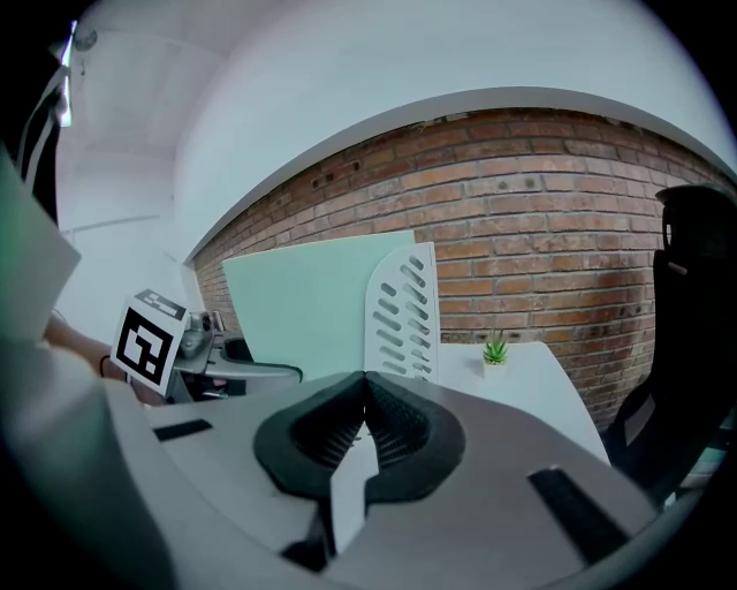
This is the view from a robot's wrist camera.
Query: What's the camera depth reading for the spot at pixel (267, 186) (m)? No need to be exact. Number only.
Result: 0.63
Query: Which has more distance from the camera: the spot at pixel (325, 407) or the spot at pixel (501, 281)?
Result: spot at pixel (501, 281)
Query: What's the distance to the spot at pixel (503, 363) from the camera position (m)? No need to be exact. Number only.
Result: 0.29
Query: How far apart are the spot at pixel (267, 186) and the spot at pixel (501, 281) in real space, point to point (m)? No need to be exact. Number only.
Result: 0.95
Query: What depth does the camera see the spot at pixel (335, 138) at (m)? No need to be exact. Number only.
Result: 0.43
